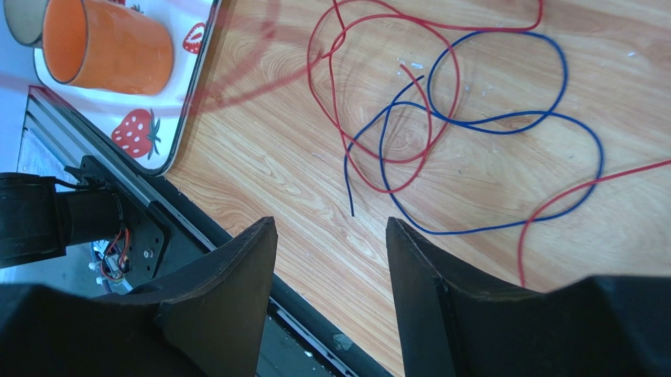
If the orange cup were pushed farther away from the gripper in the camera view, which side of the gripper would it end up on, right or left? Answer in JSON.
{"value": "left"}
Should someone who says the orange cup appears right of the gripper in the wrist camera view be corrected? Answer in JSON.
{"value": "yes"}
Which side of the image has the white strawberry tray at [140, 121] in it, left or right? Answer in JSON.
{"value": "left"}
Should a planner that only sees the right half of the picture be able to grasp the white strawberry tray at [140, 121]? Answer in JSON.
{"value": "no"}
